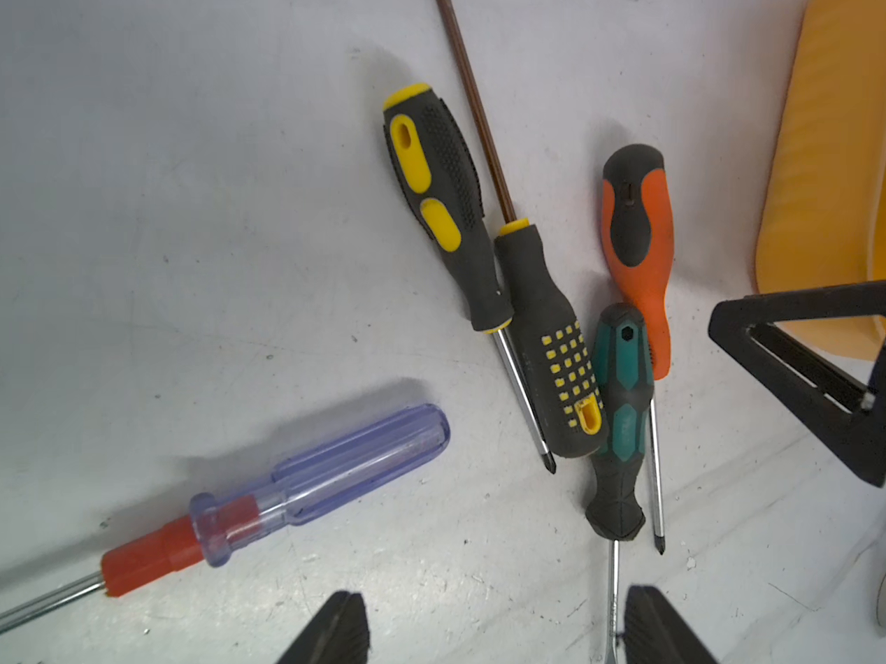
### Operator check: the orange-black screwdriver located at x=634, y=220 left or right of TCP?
right

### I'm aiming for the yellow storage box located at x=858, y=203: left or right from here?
right

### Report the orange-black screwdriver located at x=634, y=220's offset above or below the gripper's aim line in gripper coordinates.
up: 3.9 centimetres

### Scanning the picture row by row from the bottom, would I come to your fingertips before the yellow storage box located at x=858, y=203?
yes

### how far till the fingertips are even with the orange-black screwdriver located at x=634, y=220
about 14.0 centimetres

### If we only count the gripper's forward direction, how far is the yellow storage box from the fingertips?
about 18.0 centimetres

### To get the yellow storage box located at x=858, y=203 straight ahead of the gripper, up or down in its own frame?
up

